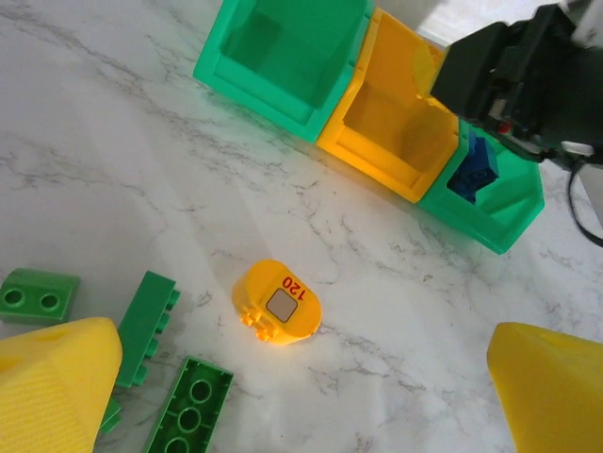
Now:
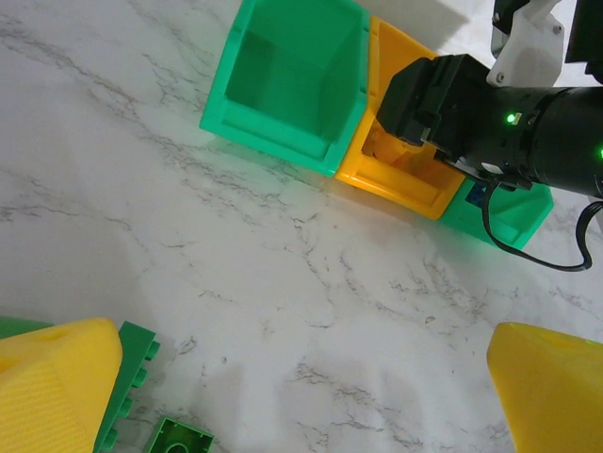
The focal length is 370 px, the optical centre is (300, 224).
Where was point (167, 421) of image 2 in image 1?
[190, 360]
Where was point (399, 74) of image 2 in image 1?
moved
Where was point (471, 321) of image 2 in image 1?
[467, 279]
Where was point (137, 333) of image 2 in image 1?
[157, 283]
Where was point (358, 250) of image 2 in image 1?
[357, 214]
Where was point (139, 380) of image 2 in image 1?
[163, 324]
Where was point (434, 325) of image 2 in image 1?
[432, 282]
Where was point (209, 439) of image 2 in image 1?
[229, 376]
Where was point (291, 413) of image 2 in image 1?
[302, 360]
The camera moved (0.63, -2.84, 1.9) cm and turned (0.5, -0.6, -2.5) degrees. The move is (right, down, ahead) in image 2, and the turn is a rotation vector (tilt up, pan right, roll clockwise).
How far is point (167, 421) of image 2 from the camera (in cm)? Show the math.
Match in image 1: (190, 360)
Lens distortion: small
Without the rotation = (190, 360) rotated by (-0.5, 0.6, 2.5) degrees = (188, 358)
Parallax in y = 358 - 421 = -63 px
Pixels from centre = 358 - 224 = 134 px
Depth = (focal length * move down - pixels from centre * move ahead) / parallax = (370 * (-2.84) - 134 * 1.9) / (-63) = (-1050.8 - 254.6) / (-63) = -1305.4 / (-63) = 20.7 cm
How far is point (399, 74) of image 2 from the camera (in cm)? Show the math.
Match in image 1: it moved, so can't triangulate
Estimated depth: about 29.0 cm
